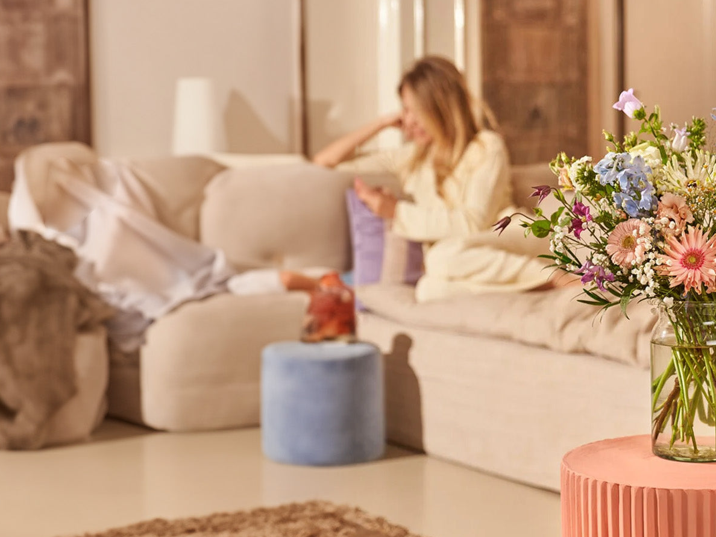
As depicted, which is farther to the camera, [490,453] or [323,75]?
[323,75]

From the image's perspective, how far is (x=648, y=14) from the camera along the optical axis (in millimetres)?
6812

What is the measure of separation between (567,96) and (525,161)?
1.60 feet

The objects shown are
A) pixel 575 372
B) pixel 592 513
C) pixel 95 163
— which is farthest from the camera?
pixel 95 163

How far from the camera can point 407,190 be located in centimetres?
399

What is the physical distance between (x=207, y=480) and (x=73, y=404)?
26.9 inches

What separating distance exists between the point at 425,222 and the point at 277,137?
116 inches

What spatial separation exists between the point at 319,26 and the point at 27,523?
412cm

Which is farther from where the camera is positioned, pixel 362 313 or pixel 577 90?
pixel 577 90

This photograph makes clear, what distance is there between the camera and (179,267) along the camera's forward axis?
420 cm

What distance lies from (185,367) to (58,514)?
89 cm

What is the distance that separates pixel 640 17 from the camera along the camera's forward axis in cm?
687

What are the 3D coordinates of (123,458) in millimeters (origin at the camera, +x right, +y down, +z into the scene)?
(-657, 535, 3475)

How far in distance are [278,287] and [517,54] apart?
3228 mm

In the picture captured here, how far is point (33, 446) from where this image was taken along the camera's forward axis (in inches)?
142

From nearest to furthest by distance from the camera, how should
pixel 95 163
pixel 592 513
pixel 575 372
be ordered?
pixel 592 513 → pixel 575 372 → pixel 95 163

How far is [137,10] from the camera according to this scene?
620 centimetres

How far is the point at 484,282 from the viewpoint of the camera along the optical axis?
134 inches

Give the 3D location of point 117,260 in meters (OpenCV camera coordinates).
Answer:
(-0.79, -0.03, 4.09)

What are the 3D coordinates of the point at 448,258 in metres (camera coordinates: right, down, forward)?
(0.25, -0.03, 3.41)

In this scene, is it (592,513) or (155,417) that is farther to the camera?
(155,417)

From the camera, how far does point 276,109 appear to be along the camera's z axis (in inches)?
256

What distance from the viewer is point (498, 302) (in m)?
3.17
